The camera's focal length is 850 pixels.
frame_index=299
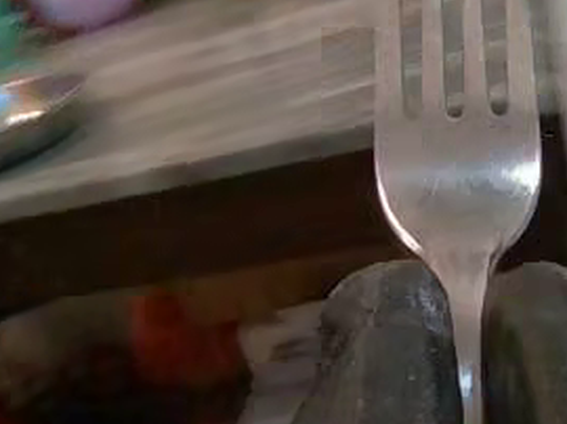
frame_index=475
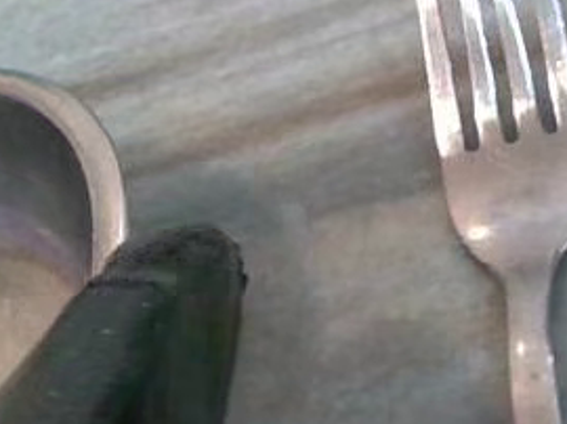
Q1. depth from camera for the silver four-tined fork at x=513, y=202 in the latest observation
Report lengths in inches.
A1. 4.5 inches

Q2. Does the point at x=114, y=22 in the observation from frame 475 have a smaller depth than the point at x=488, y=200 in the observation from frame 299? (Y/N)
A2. N

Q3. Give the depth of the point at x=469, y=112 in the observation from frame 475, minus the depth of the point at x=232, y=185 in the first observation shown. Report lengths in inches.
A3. -15.7 inches

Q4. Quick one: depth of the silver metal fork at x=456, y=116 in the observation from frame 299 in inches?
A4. 4.7 inches

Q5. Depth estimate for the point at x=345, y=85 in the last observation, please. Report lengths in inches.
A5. 5.9 inches

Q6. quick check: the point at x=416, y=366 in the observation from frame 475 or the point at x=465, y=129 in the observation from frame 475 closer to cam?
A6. the point at x=416, y=366 in the observation from frame 475

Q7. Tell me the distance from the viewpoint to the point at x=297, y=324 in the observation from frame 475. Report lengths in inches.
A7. 4.6 inches

